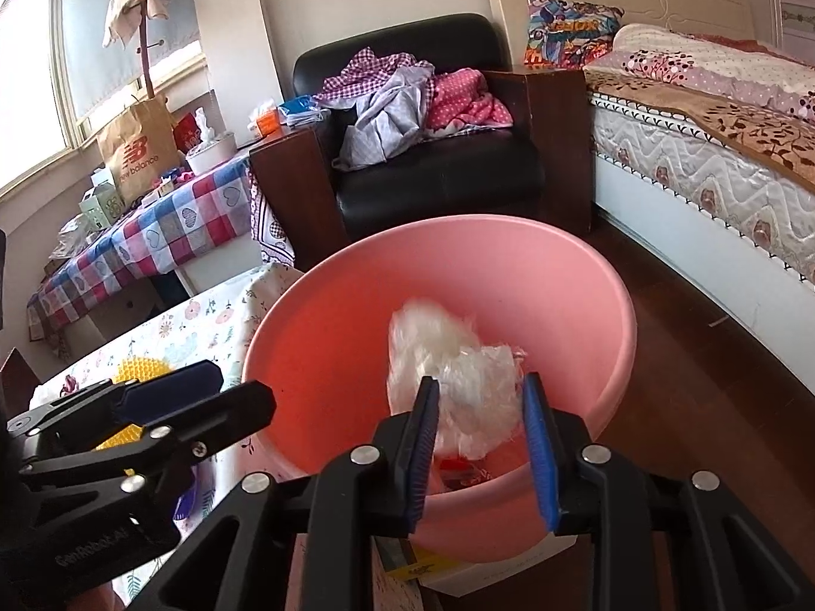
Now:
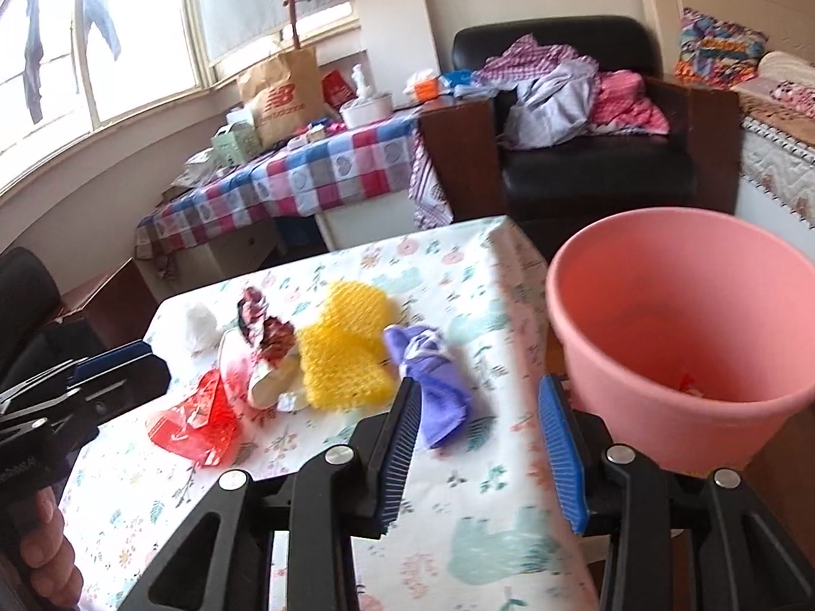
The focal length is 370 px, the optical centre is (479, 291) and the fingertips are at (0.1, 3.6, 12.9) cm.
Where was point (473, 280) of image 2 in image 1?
[231, 340]
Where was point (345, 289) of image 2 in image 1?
[130, 368]
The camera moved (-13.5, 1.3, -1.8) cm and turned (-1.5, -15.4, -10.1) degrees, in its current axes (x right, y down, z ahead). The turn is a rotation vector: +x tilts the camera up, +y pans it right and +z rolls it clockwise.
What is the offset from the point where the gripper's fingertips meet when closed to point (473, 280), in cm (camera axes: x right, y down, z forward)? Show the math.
Match in image 1: (231, 340)
Lens distortion: too large to triangulate
Estimated depth ≈ 33.0 cm
Right of the camera = (x − centre x) × depth ÷ focal length = (473 − 479) × 33.0 ÷ 370 = -0.5 cm
Down from the camera = (y − centre y) × depth ÷ focal length = (280 − 291) × 33.0 ÷ 370 = -1.0 cm
From the fingertips = (right, down, depth) − fingertips = (-0.5, -1.0, 33.0) − (0.1, 3.6, 12.9) = (-0.6, -4.6, 20.1) cm
Is that point where the fingertips would close? no
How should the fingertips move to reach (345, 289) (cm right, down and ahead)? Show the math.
Match in image 1: (130, 368)
Lens distortion: too large to triangulate
Estimated depth ≈ 30.3 cm
Right of the camera ≈ -11.5 cm
Down from the camera ≈ -0.1 cm
From the fingertips = (right, down, depth) − fingertips = (-11.5, -0.1, 30.3) − (0.1, 3.6, 12.9) = (-11.6, -3.7, 17.4) cm
Is that point where the fingertips would close? no
